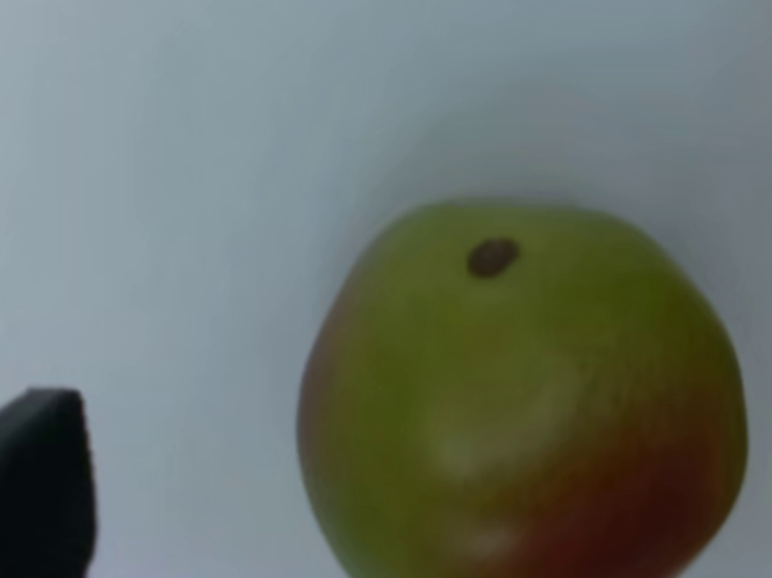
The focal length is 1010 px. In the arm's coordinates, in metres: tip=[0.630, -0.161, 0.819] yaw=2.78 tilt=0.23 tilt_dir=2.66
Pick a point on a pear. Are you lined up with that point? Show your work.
Pear: at (523, 391)
Spot straight below the gripper: (442, 319)
Error right in the image ≈ 0.009 m
Error up in the image ≈ -0.007 m
Image right, in the arm's axes = (cos(yaw), sin(yaw)) = (cos(2.78), sin(2.78)) = (-0.935, 0.354)
Image up, in the arm's axes = (-sin(yaw), cos(yaw)) = (-0.354, -0.935)
Move = error right × image right + error up × image up = 0.009 × (-0.935, 0.354) + (-0.007) × (-0.354, -0.935) = (-0.006, 0.010) m
Goal = tip + move = (0.630, -0.161) + (-0.006, 0.010) = (0.624, -0.151) m
Length of the move = √((-0.006)² + 0.010²) = 0.012 m
Lined up (within 0.02 m)? 0.012 < 0.02, so yes
